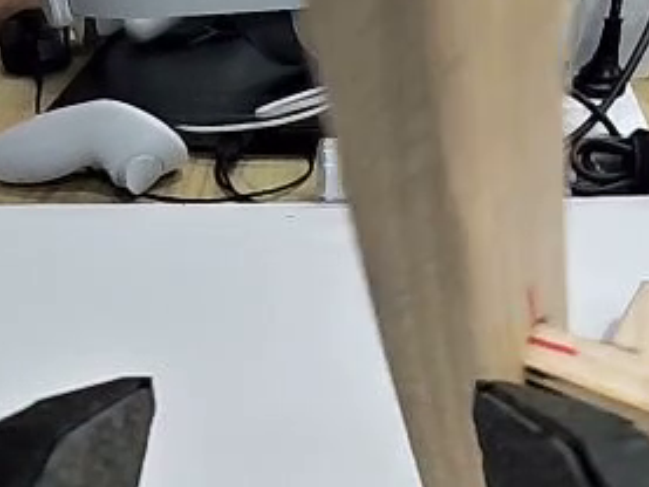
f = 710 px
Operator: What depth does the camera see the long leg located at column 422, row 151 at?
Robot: Depth: 88 millimetres.
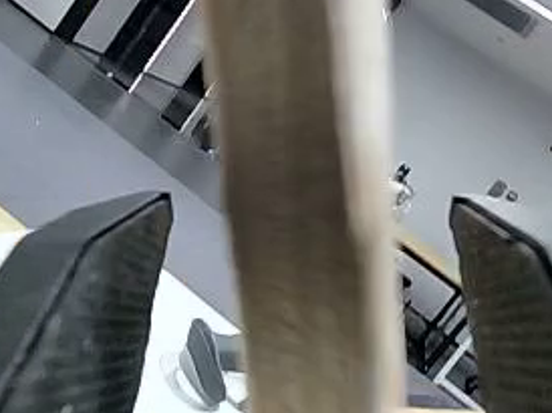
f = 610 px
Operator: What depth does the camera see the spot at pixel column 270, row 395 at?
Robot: Depth: 85 millimetres.
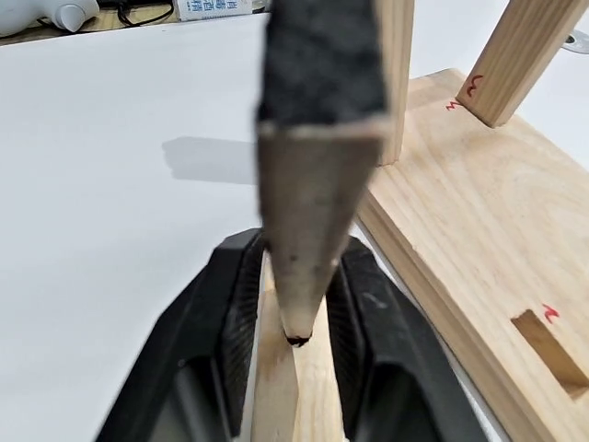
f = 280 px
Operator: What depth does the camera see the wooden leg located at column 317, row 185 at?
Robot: Depth: 38 millimetres.
